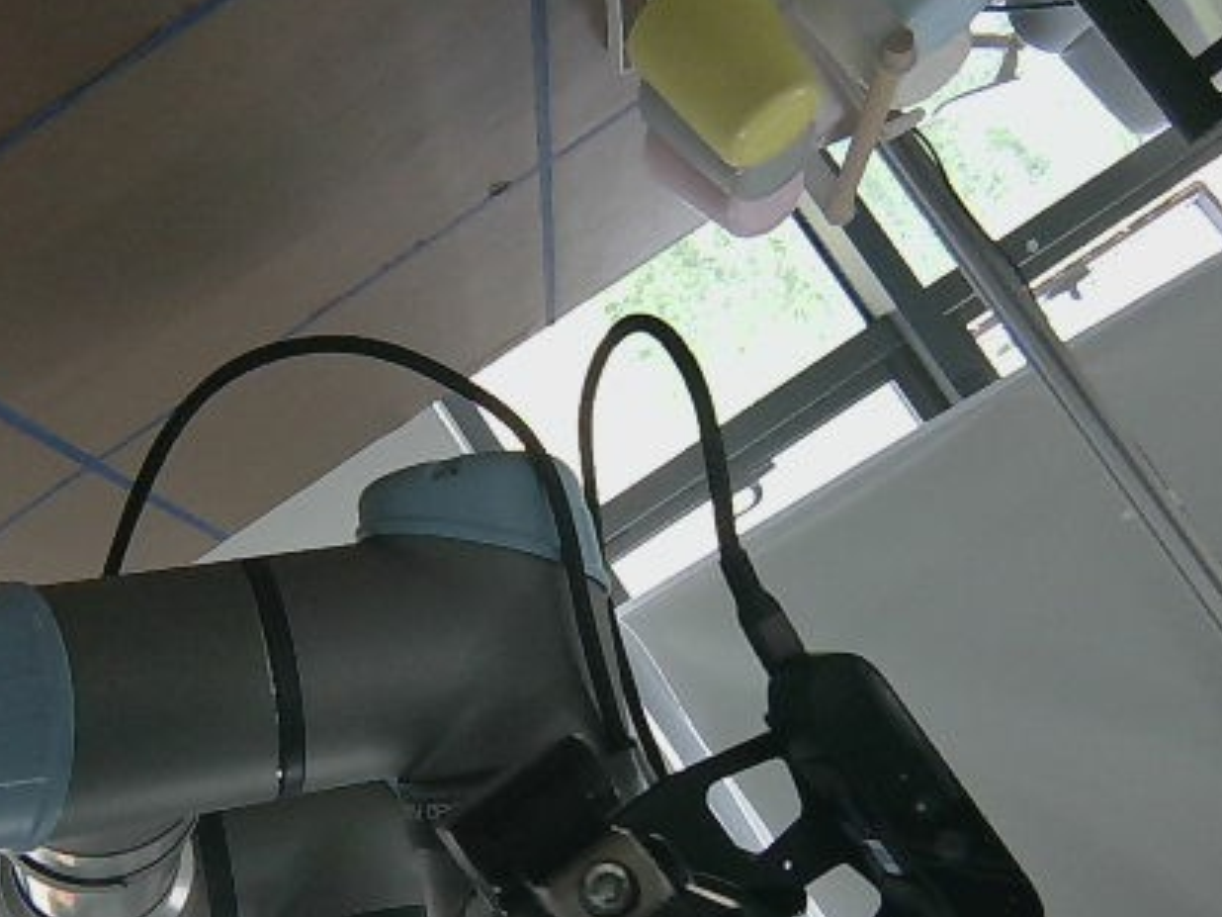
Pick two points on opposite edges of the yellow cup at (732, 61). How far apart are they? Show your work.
True size ≈ 6.6 cm
Edge pixels: (667, 100), (787, 29)
Size in pixels = √((787 − 667)² + (100 − 29)²) = 139 px
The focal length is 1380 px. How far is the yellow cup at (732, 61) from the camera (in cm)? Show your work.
Distance from the camera = focal length × true size / size in pixels = 1380 × 6.6 / 139 = 65.5 cm
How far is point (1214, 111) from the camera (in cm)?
110.8
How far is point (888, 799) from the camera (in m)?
0.349
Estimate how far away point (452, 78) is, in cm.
80.5
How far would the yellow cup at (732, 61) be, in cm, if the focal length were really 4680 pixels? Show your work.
Distance from the camera = focal length × true size / size in pixels = 4680 × 6.6 / 139 = 222.2 cm
